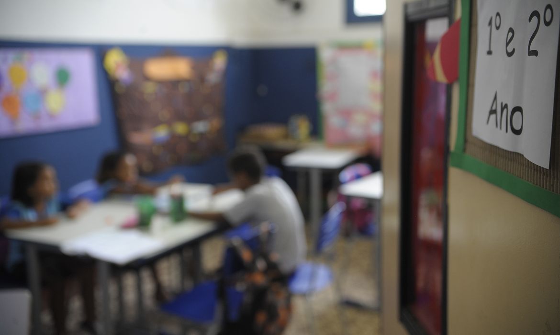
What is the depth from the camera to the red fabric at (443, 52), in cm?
129.7
